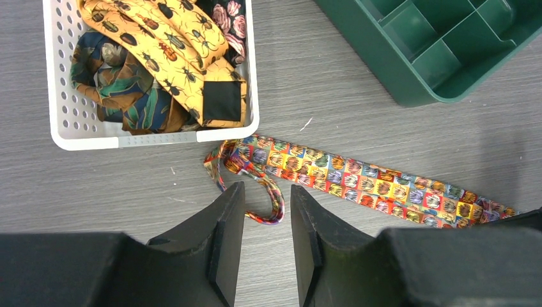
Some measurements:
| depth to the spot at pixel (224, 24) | 11.6 in. |
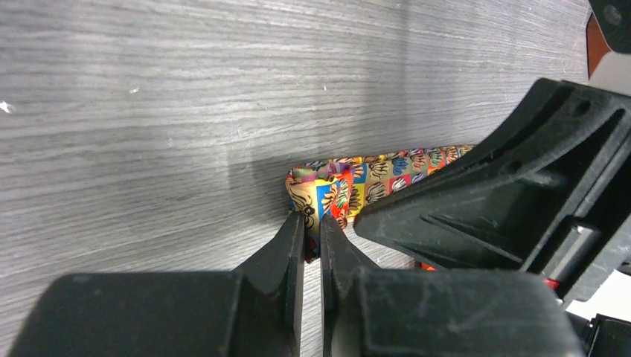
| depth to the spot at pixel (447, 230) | 6.3 in. |
